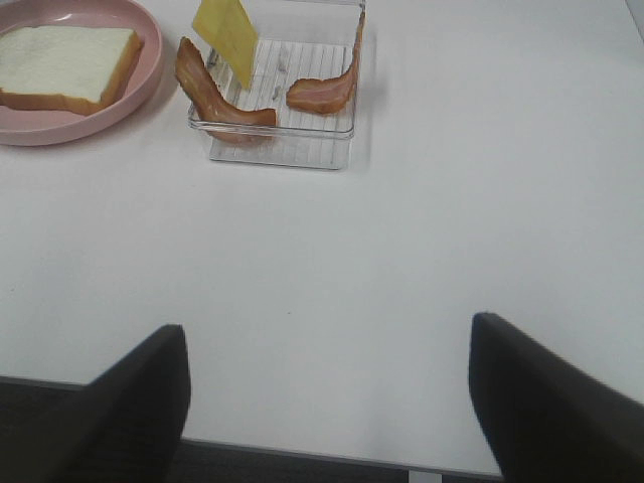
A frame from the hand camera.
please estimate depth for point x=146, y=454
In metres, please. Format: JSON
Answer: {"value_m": 0.091}
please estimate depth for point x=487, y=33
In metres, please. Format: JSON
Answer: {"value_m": 0.535}
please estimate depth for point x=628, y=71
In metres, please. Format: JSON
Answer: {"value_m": 0.503}
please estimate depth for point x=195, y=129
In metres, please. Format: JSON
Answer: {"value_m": 0.394}
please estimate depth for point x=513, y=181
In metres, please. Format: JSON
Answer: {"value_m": 0.424}
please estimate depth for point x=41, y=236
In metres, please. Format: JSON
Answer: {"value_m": 0.389}
